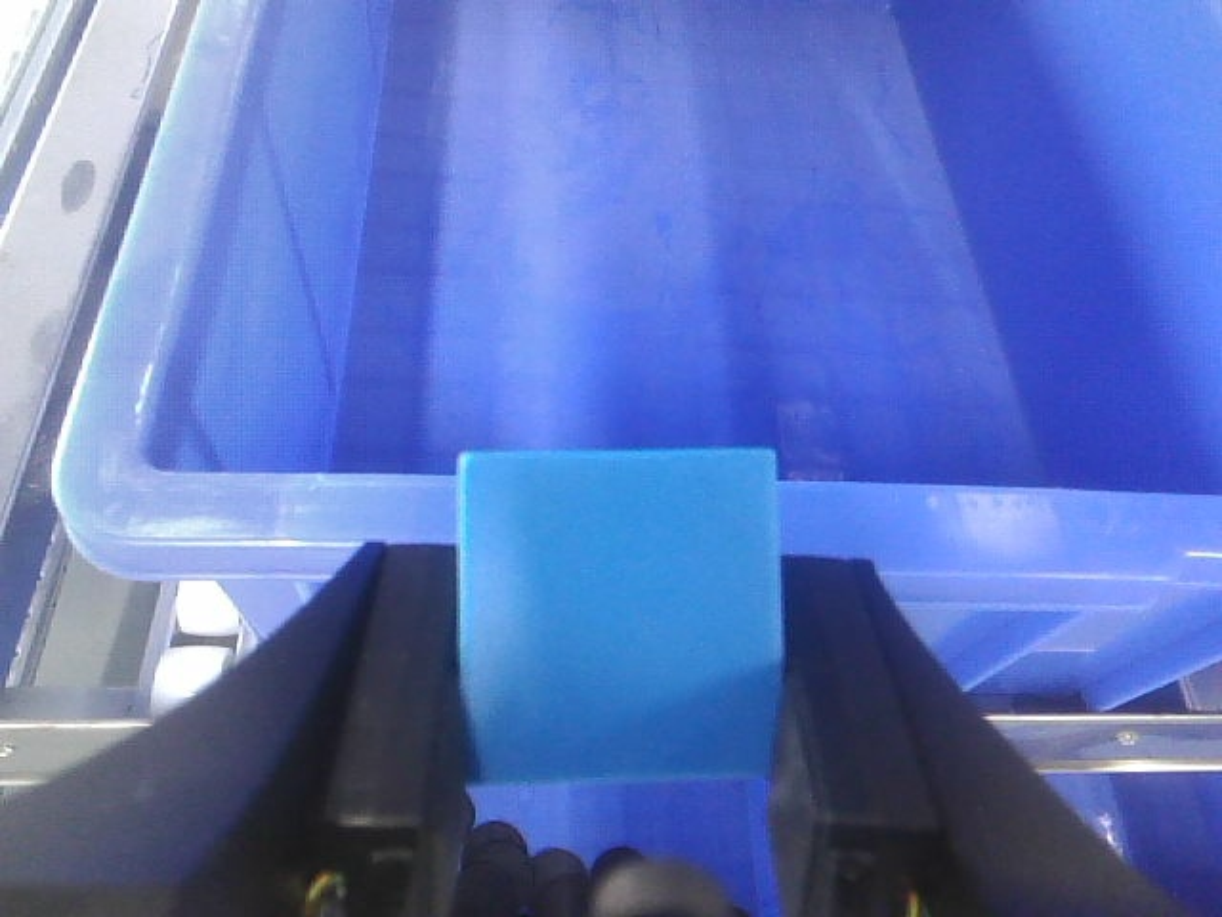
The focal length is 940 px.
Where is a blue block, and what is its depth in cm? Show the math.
Location: (621, 572)
Opposite edges: (618, 454), (623, 779)
Apparent span = √((623 - 618)² + (779 - 454)²) = 325 px
Actual span ≈ 3.5 cm
Distance from the camera = focal length × actual span / apparent span = 940 × 3.5 / 325 = 10.1 cm
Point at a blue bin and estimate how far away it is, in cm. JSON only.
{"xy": [892, 243], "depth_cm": 48.7}
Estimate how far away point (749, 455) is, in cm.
9.9
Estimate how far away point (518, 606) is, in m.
0.098
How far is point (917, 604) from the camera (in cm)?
21.0
